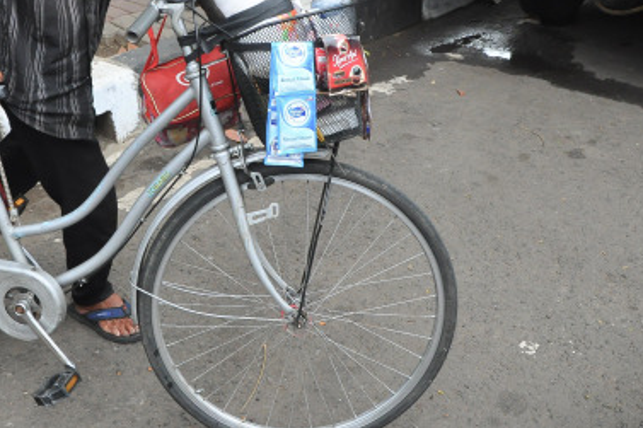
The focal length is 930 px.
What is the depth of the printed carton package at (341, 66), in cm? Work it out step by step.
Opposite edges: (338, 34), (338, 91)
Physical size ≈ 12.0 cm
Apparent size = 91 - 34 = 57 px
Depth = focal length * physical size / apparent size = 930 * 12.0 / 57 = 195.8 cm
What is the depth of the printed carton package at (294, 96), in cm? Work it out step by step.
Opposite edges: (295, 41), (290, 167)
Physical size ≈ 26.2 cm
Apparent size = sqrt((295 - 290)^2 + (167 - 41)^2) = 126 px
Depth = focal length * physical size / apparent size = 930 * 26.2 / 126 = 193.4 cm
